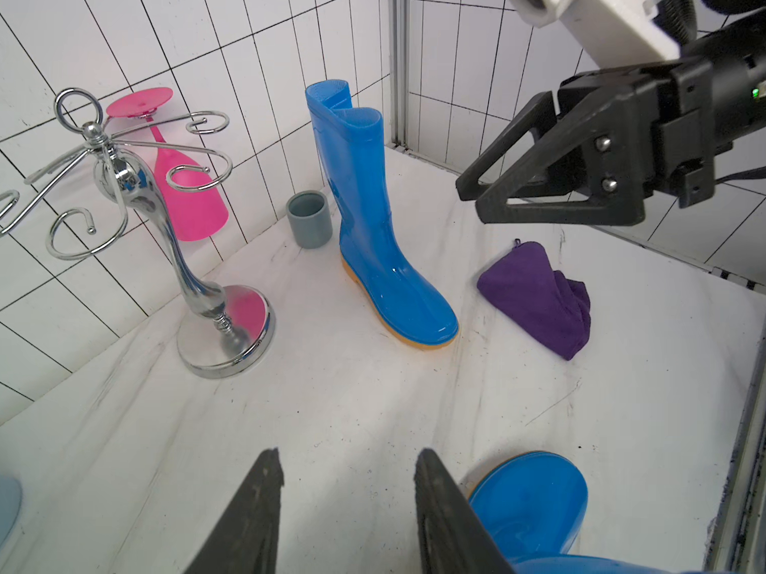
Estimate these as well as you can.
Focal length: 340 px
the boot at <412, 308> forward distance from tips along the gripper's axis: 32 cm.
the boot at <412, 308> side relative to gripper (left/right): Right.
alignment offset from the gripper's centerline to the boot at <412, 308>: Right by 11 cm; down by 16 cm.
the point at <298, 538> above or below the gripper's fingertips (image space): Below.
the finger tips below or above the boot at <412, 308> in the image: Below.
